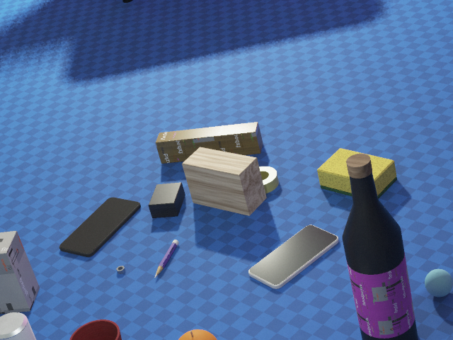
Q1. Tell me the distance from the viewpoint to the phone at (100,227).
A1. 181 centimetres

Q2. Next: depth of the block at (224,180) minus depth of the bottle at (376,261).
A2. 43 centimetres

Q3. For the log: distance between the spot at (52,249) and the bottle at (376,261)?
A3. 70 centimetres

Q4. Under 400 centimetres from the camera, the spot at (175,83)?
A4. Yes

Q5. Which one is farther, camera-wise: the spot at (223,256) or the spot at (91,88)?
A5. The spot at (91,88)

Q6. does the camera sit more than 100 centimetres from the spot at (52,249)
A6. Yes

